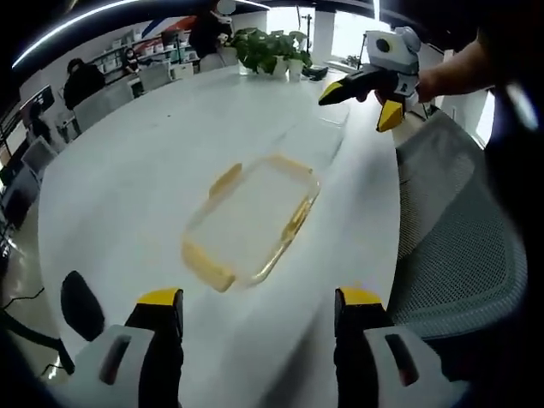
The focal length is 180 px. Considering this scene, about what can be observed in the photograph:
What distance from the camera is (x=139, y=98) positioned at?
678 millimetres

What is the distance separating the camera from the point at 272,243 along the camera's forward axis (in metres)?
0.19

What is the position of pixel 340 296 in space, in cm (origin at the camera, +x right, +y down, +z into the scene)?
(4.2, 5.6, 9.5)

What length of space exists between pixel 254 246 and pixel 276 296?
0.06 meters

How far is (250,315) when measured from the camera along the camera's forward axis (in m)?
0.14

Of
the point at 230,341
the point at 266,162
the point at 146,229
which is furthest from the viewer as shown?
the point at 266,162

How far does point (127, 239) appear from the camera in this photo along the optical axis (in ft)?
0.58

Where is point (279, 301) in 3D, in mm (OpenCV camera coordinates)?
(8, 90, 152)

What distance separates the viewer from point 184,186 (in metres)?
0.24

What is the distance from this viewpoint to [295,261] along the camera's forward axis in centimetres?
18.0

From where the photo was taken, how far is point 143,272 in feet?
0.51

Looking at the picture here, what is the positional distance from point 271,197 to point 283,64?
78.9 centimetres

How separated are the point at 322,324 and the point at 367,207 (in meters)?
0.17

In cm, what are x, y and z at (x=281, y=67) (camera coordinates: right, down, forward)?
(5.0, -65.0, 68.5)

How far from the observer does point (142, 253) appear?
0.557ft

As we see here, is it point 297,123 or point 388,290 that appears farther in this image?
point 297,123

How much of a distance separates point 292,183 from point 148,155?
11.24 inches

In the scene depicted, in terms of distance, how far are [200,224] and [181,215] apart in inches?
1.24

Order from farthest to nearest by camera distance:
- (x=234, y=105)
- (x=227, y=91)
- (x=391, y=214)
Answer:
(x=227, y=91), (x=234, y=105), (x=391, y=214)

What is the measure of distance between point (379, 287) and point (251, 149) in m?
0.28

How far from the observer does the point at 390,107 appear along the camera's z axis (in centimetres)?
15.4

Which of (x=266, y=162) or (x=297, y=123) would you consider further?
(x=297, y=123)

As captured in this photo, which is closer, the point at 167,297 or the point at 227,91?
the point at 167,297
